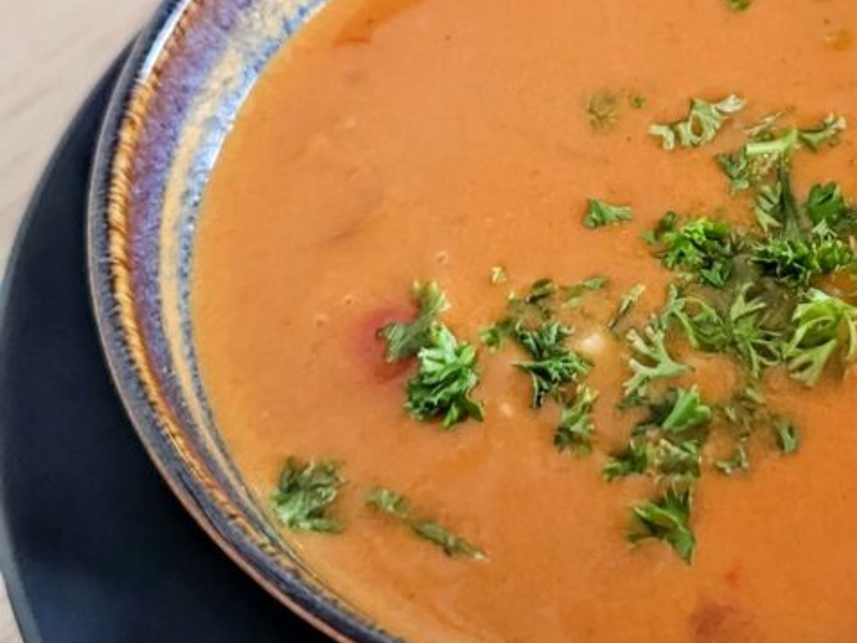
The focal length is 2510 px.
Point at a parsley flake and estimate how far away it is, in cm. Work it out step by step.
Pixel: (419, 523)
Opposite edges: (371, 494), (480, 561)
Apparent span = sqrt((480 - 371)^2 + (561 - 494)^2) = 128 px
Physical span ≈ 1.6 cm
Depth = focal length * physical span / apparent span = 2510 * 1.6 / 128 = 31.4 cm
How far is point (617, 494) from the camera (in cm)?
30.6
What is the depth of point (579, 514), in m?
0.305
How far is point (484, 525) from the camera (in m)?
0.305
